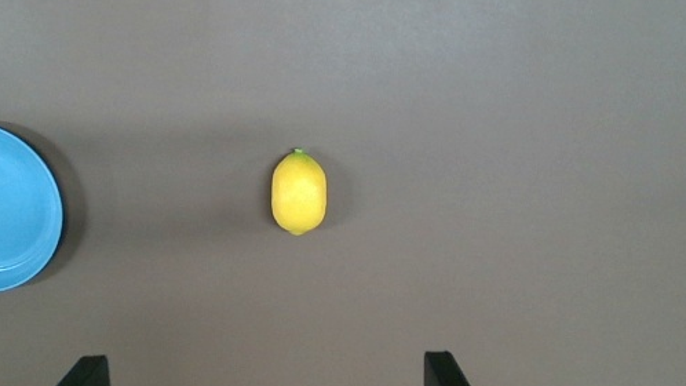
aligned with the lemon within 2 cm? yes
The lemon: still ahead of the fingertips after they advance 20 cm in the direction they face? yes
